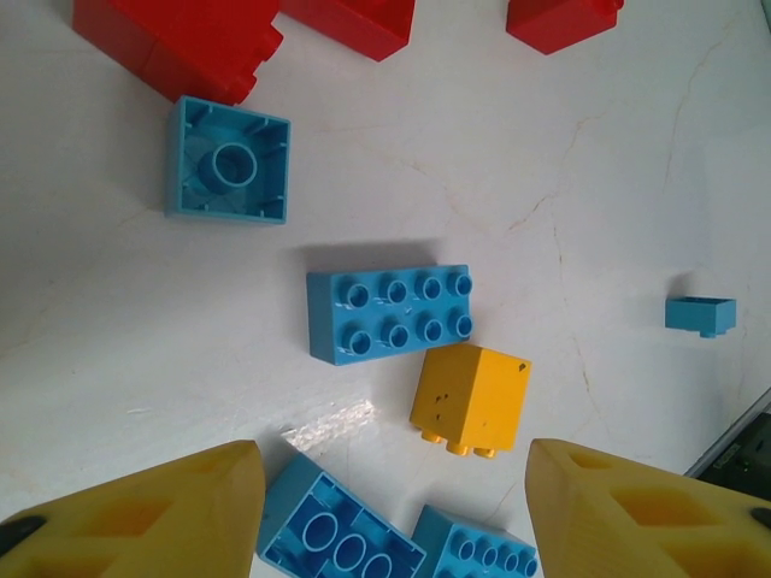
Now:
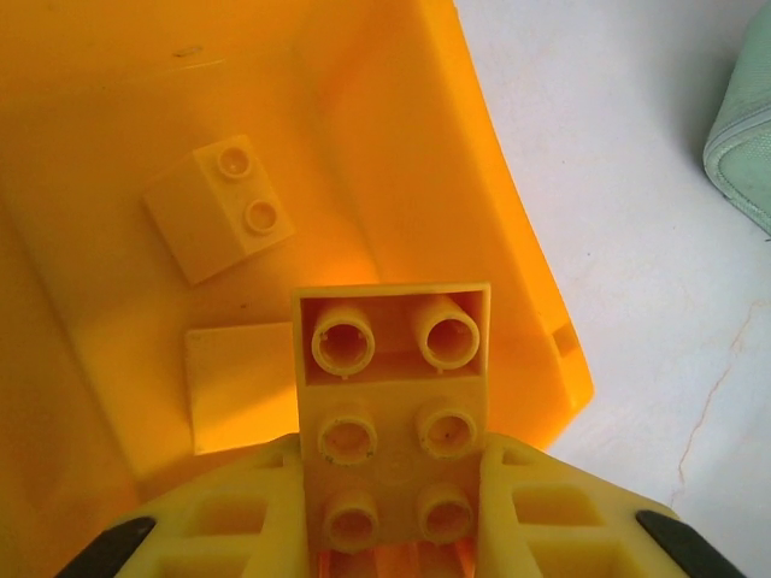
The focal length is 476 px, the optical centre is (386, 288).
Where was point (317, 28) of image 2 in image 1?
out of view
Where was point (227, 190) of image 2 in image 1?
out of view
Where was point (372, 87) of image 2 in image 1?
out of view
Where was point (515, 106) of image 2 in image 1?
out of view
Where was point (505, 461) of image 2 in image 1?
on the gripper
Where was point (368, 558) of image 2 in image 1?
out of view
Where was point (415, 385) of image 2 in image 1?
out of view
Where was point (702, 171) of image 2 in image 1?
out of view
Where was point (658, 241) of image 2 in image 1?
out of view
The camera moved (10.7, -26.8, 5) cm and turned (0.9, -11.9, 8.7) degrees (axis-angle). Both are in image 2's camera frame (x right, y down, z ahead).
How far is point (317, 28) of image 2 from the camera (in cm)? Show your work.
Match in image 1: out of view, so can't triangulate
Depth ≈ 14.2 cm
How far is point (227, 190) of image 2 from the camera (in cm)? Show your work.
Match in image 1: out of view, so can't triangulate
Depth ≈ 12.8 cm
